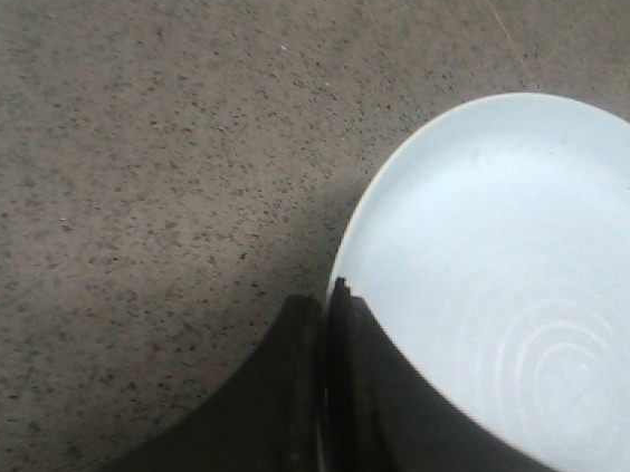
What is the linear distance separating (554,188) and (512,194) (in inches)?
0.71

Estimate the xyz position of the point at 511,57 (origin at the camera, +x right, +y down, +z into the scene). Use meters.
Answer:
(0.126, -0.115, 0.347)

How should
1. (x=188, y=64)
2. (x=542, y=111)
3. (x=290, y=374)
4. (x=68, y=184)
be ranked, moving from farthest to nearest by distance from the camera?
(x=188, y=64) > (x=68, y=184) > (x=542, y=111) > (x=290, y=374)

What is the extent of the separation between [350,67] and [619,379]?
0.202 m

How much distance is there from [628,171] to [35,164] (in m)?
0.231

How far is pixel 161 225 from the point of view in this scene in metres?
0.229

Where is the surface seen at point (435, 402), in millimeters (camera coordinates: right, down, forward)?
(17, 24, 81)

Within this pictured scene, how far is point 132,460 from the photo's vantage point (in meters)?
0.063

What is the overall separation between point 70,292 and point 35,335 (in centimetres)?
1.9

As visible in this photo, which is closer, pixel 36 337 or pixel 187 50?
pixel 36 337

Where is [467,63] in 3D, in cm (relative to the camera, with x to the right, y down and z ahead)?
(9.4, -10.6, 33.2)

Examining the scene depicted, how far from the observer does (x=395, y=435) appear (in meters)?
0.070

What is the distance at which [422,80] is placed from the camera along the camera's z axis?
314 millimetres

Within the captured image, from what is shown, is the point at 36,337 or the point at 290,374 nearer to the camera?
the point at 290,374

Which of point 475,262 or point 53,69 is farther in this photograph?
point 53,69

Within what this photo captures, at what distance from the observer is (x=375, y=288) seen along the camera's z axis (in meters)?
0.172

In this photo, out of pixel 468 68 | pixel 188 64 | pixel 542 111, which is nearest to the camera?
pixel 542 111

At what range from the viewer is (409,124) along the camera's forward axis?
11.61 inches

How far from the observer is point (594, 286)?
0.641ft

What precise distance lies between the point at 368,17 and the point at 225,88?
11.1cm

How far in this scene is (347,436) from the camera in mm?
86

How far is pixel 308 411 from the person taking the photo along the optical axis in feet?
0.263

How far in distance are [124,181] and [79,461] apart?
0.108 meters
